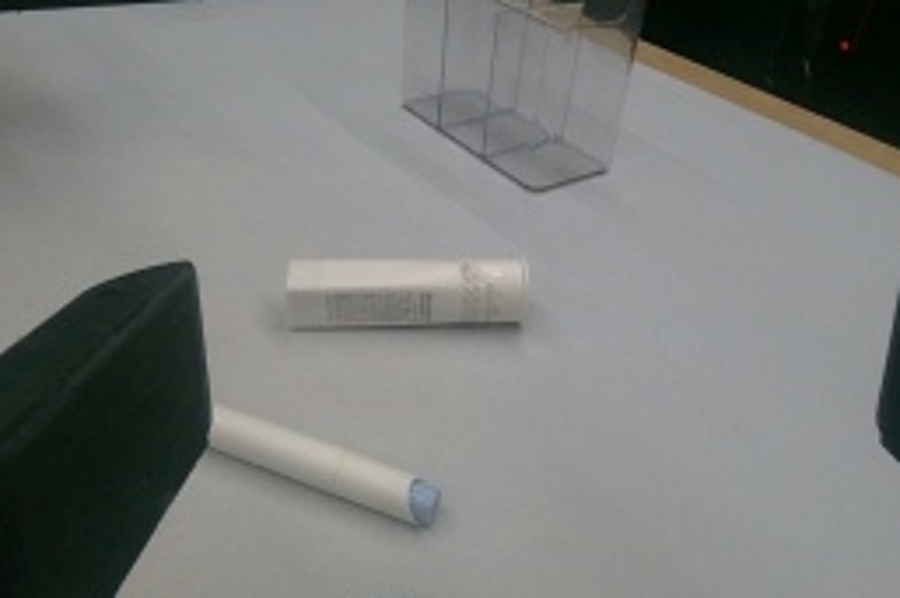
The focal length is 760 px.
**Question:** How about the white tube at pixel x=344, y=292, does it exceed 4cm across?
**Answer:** no

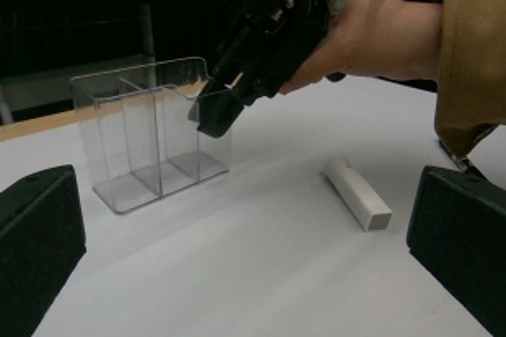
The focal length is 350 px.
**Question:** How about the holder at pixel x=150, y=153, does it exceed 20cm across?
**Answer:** no

